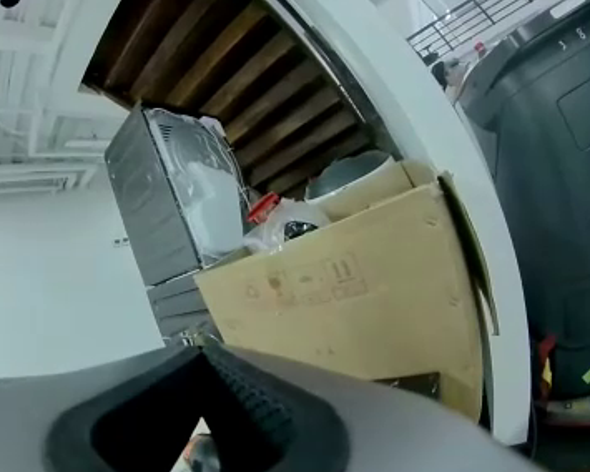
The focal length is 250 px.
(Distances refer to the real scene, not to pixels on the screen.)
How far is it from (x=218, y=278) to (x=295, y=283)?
181 mm

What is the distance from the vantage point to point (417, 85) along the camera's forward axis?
1.639ft

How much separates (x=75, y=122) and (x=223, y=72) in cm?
144.3

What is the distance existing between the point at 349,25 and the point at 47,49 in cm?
175.1

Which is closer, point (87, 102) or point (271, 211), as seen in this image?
point (271, 211)

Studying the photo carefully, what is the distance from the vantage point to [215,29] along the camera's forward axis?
4.241ft

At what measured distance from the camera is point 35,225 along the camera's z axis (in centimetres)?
156.9

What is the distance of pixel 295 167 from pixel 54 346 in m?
2.92

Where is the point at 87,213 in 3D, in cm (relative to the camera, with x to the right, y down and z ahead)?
(-222.1, -23.2, 207.9)

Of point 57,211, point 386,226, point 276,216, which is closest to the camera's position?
point 386,226

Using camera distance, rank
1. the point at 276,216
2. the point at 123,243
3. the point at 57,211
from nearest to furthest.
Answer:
1. the point at 276,216
2. the point at 57,211
3. the point at 123,243

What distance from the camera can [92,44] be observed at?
928 millimetres

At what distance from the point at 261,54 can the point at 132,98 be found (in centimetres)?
106.7

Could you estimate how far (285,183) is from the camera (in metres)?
2.64

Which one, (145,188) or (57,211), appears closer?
(145,188)

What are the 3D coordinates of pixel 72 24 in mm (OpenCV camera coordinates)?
(-1105, -1208, 728)

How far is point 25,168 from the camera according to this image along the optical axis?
1.32 meters

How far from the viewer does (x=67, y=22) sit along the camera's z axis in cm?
70.0

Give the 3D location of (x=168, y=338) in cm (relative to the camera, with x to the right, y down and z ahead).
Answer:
(-62.8, 55.8, 115.2)

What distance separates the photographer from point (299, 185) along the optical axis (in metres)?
2.62

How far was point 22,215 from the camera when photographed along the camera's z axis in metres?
1.47

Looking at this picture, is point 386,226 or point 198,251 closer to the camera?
point 386,226

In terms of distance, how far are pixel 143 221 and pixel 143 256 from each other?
0.642ft
